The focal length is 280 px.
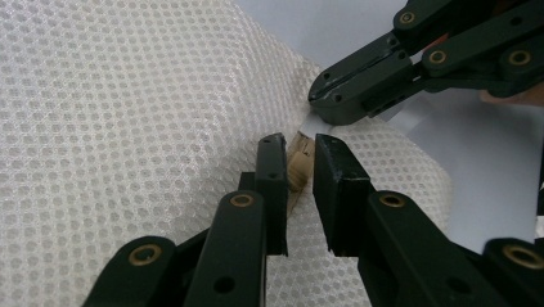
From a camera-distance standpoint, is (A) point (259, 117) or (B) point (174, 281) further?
(A) point (259, 117)

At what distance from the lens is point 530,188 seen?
0.172 m

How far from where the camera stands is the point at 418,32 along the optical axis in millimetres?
113

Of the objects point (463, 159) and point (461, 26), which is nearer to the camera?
point (461, 26)

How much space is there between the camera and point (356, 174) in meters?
0.072

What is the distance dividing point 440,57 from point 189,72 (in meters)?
0.095

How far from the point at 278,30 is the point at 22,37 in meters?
0.106

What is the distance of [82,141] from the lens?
9.8 centimetres

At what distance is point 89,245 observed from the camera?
3.52 inches

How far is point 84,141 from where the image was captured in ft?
0.322

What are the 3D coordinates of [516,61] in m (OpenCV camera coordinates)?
(0.081, -0.031, 0.092)

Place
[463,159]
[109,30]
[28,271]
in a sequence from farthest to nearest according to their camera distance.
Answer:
[463,159] → [109,30] → [28,271]

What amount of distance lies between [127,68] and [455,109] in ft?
0.591

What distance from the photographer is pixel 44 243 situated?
0.086 metres

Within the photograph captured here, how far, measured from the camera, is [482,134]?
0.565 feet

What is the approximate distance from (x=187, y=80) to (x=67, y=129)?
4.6cm

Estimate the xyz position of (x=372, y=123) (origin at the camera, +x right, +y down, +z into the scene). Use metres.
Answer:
(0.048, -0.014, 0.135)

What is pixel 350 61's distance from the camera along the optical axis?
11.9cm

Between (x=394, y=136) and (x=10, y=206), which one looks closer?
(x=10, y=206)

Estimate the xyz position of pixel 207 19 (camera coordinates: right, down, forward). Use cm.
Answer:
(-2.9, -5.9, 12.3)

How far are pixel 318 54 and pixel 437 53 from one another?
0.063m

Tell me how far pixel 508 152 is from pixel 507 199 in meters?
0.033

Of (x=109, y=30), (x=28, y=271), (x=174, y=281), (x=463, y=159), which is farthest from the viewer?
(x=463, y=159)
